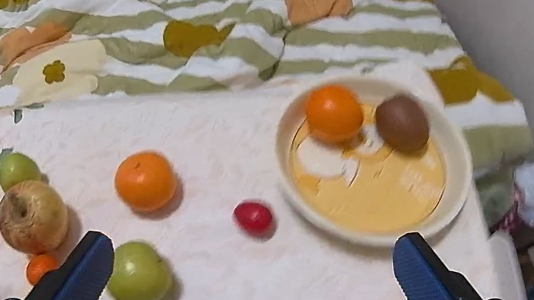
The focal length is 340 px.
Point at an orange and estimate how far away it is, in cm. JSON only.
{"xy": [334, 112], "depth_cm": 30.7}
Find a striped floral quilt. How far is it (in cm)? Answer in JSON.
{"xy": [195, 31], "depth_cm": 75.8}
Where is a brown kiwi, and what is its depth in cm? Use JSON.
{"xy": [401, 121], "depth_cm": 30.5}
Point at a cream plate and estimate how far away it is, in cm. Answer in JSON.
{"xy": [458, 189], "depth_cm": 26.6}
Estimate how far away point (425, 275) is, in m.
0.081
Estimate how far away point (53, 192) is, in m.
0.271
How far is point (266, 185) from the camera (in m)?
0.318
